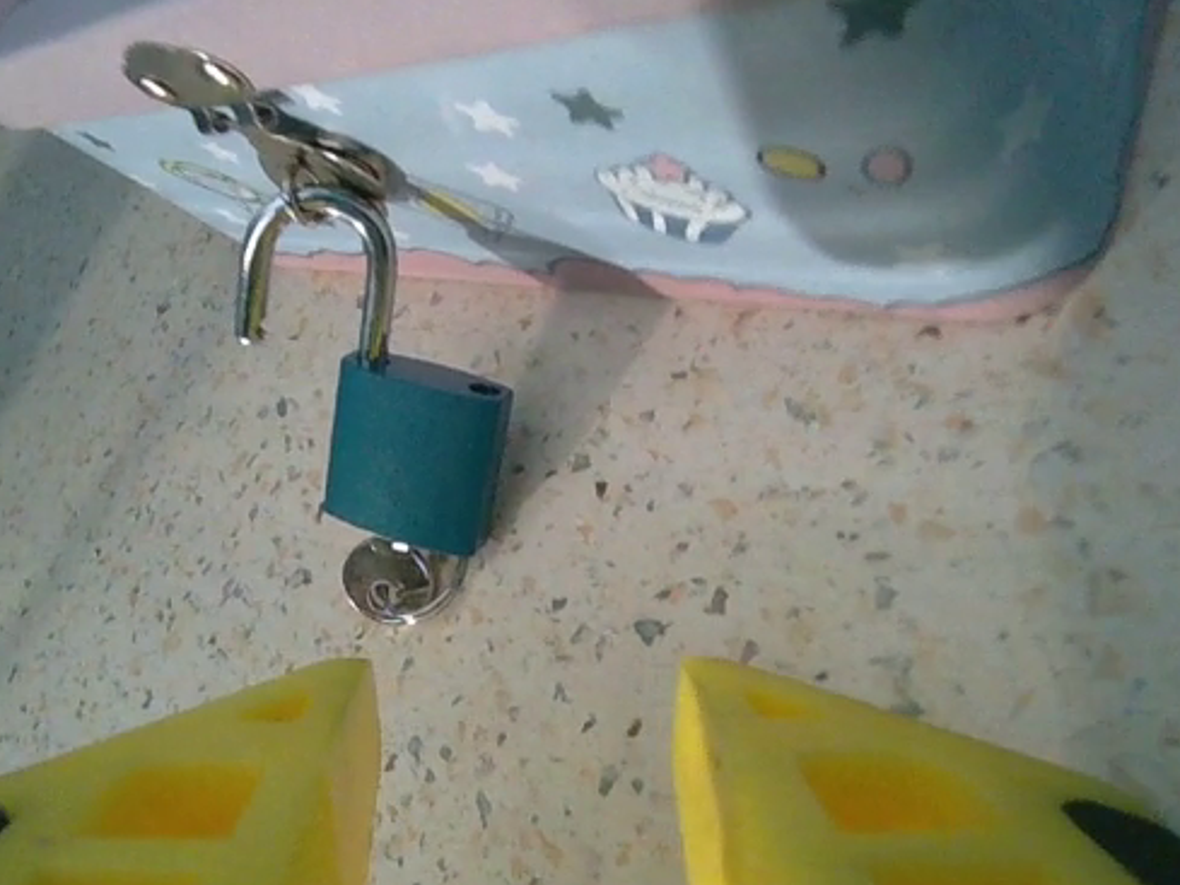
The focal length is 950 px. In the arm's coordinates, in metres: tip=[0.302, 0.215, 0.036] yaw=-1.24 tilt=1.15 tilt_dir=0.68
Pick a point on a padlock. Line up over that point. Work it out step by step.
Padlock: pixel (418, 437)
Where the gripper would land: (663, 747)
Error right in the picture ~ -0.022 m
Error up in the picture ~ 0.039 m
Picture right, in the arm's axes = (cos(yaw), sin(yaw)) = (cos(-1.24), sin(-1.24)) = (0.325, -0.946)
Picture up, in the arm's axes = (-sin(yaw), cos(yaw)) = (0.946, 0.325)
Move = error right * picture right + error up * picture up = -0.022 * (0.325, -0.946) + 0.039 * (0.946, 0.325) = (0.030, 0.033) m
Target = tip + move = (0.302, 0.215) + (0.030, 0.033) = (0.332, 0.248) m
Distance to move = sqrt(0.030**2 + 0.033**2) = 0.045 m
Lined up already (within 0.02 m)? 0.045 >= 0.02, so no
